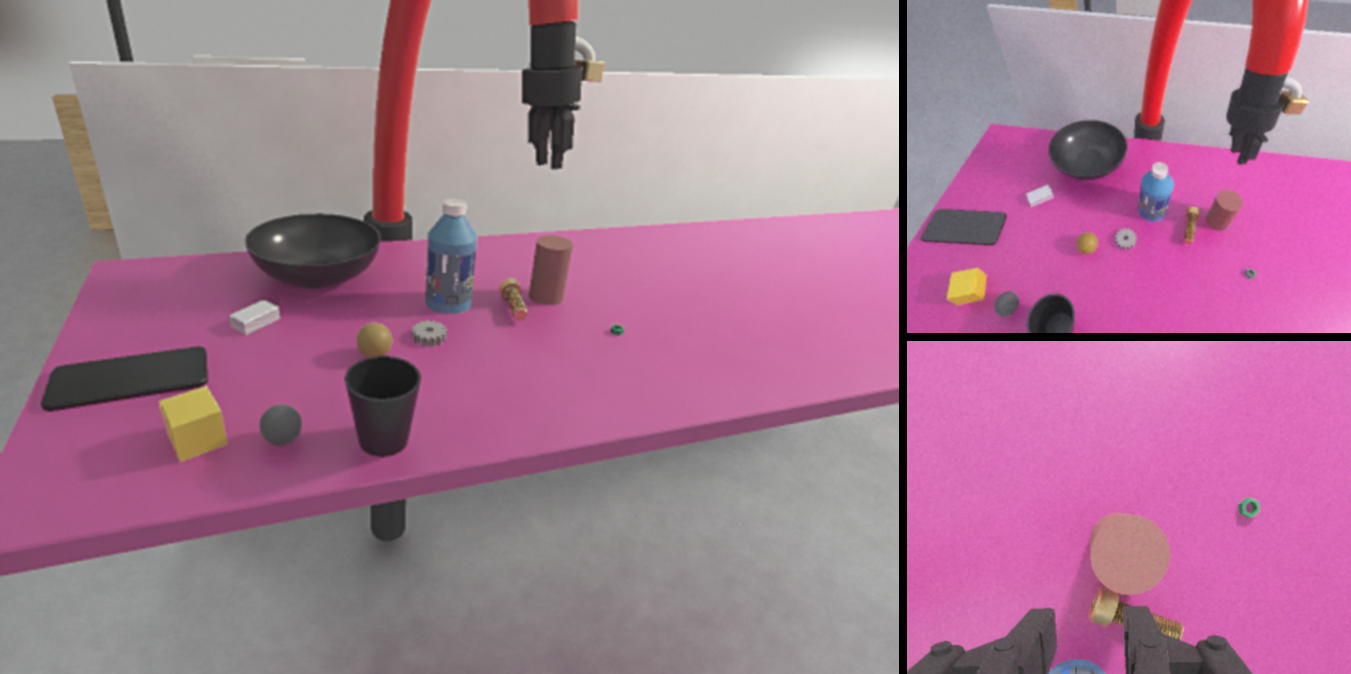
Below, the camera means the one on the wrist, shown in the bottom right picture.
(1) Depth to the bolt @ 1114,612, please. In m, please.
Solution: I'd estimate 0.258 meters.
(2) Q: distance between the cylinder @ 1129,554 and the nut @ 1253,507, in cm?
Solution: About 15.6 centimeters, straight-line.
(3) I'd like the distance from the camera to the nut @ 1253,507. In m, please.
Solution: Approximately 0.304 meters.
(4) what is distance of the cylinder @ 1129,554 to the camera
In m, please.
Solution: 0.203 meters from the camera.
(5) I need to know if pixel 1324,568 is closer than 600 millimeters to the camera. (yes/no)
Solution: yes
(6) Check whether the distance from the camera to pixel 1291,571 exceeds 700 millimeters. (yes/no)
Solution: no
